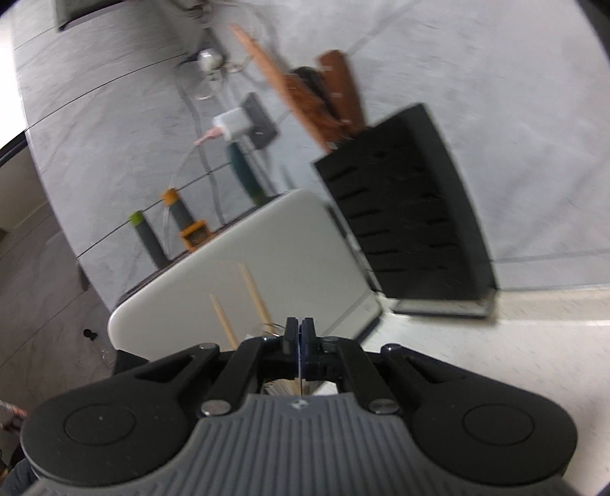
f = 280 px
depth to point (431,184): 0.254 meters
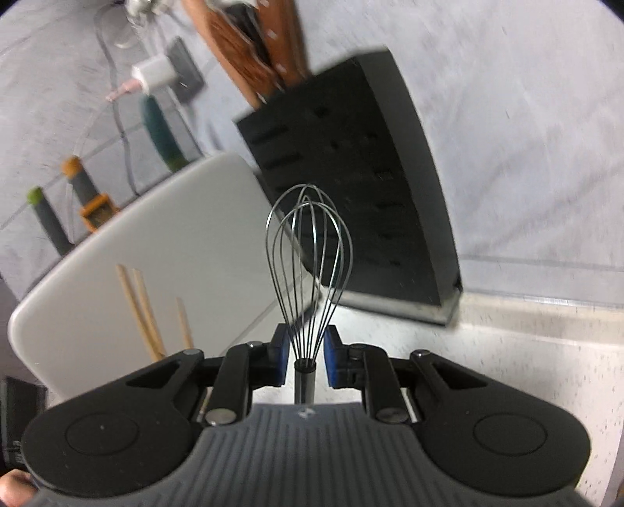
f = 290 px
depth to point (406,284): 0.264 meters
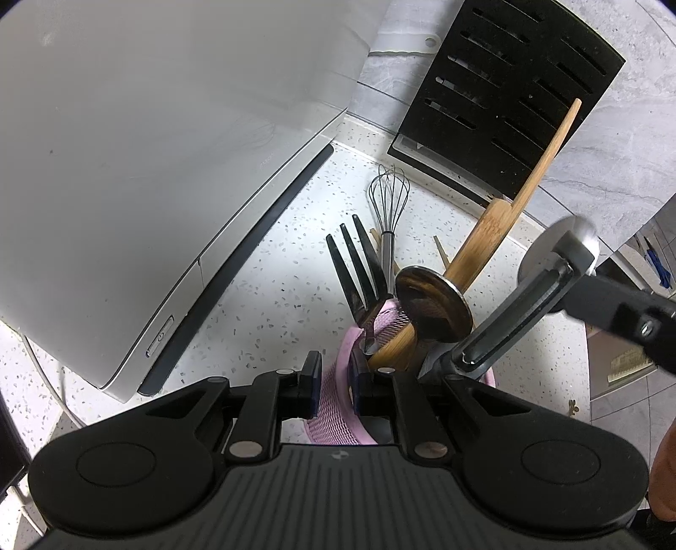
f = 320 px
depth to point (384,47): 0.273 meters
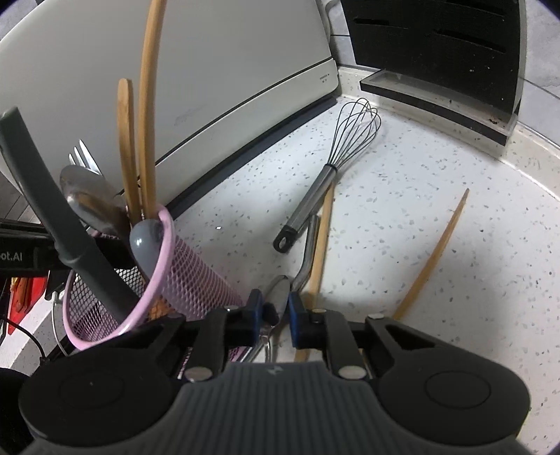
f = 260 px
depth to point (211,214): 0.264 meters
